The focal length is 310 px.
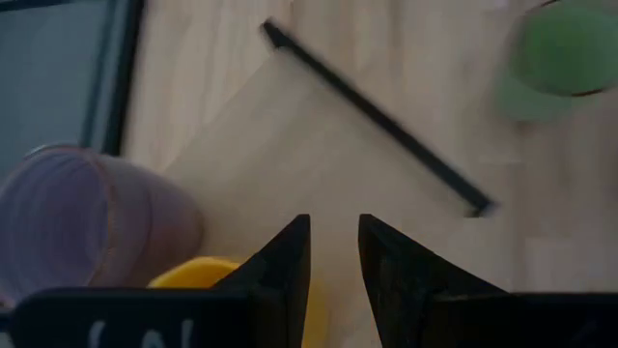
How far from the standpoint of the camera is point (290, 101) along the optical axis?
249 mm

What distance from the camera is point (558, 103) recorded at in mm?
271

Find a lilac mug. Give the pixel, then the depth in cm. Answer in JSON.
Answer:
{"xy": [87, 217], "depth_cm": 20.2}

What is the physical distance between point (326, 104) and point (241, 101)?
0.071m

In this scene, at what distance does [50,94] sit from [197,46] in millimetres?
248

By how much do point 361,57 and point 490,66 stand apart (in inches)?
6.08

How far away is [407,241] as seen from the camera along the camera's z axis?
8.3 centimetres

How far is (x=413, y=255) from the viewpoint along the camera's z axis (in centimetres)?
7.3

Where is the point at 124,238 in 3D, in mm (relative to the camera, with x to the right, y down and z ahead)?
(-89, 29, 148)

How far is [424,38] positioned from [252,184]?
30.3 centimetres

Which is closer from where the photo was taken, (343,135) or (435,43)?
(343,135)

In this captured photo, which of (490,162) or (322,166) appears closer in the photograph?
(322,166)

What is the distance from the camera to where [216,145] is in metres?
0.254

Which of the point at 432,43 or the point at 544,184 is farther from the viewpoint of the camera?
the point at 432,43

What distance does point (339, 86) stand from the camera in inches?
8.50

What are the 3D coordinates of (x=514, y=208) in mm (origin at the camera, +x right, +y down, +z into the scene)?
(223, 34, 340)

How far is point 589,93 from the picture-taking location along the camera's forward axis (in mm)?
253

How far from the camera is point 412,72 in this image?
38.8 centimetres

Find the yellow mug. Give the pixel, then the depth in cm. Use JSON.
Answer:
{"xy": [193, 274], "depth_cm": 15.6}
